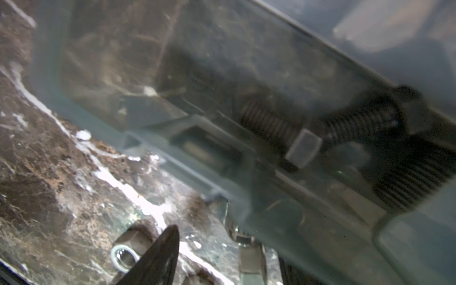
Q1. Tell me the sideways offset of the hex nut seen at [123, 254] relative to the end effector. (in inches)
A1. left by 2.8 inches

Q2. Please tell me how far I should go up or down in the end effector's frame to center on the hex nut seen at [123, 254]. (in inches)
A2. down by 1.2 inches

